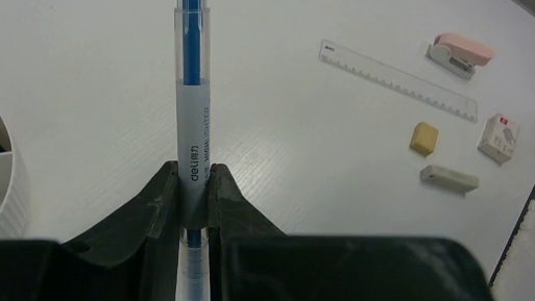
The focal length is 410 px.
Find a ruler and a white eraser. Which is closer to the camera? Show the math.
Ruler: at (368, 69), depth ~ 49.0 cm
White eraser: at (435, 174), depth ~ 41.6 cm
Compare the depths: 41.6 < 49.0
Closer: white eraser
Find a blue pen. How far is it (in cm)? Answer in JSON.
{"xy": [192, 15], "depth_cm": 11.2}
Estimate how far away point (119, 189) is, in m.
0.356
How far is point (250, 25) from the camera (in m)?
0.484
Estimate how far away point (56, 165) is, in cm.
35.4
